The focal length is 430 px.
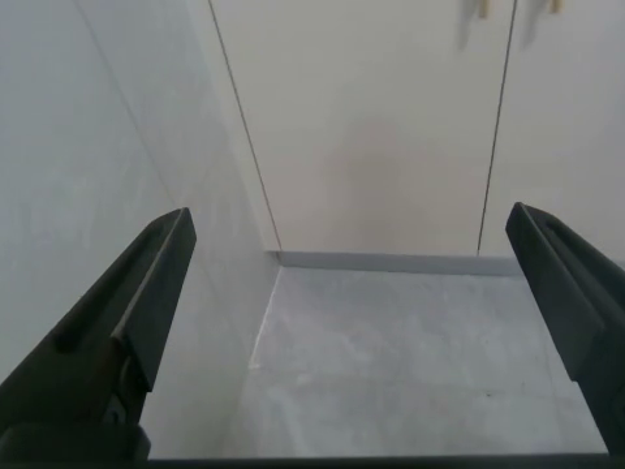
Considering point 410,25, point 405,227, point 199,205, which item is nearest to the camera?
point 410,25

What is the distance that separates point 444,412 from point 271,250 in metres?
0.454

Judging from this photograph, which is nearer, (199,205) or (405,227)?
(199,205)

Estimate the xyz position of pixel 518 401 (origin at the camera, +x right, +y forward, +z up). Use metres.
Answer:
(0.354, 0.710, -0.288)

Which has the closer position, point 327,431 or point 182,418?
point 182,418

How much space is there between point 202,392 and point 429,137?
539mm

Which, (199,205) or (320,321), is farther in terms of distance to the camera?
(320,321)

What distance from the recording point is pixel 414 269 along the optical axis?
3.102 ft

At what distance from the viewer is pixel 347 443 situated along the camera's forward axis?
2.350 feet

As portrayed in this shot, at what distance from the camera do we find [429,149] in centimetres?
67.2

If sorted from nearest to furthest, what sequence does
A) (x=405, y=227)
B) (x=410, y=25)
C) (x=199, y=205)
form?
(x=410, y=25)
(x=199, y=205)
(x=405, y=227)

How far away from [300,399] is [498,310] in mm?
431

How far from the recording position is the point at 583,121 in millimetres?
600

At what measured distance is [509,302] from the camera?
85.2 centimetres

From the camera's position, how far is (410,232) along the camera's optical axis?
810mm

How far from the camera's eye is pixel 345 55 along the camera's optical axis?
0.587 m

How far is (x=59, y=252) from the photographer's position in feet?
1.392

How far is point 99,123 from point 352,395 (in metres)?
0.607

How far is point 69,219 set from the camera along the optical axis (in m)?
0.435

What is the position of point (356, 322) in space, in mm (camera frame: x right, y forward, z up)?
(91, 885, -184)

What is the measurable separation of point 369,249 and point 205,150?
1.267ft

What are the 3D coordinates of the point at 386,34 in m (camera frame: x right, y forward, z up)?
(0.097, 0.559, 0.265)

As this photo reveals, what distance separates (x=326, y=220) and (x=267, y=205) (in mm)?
117
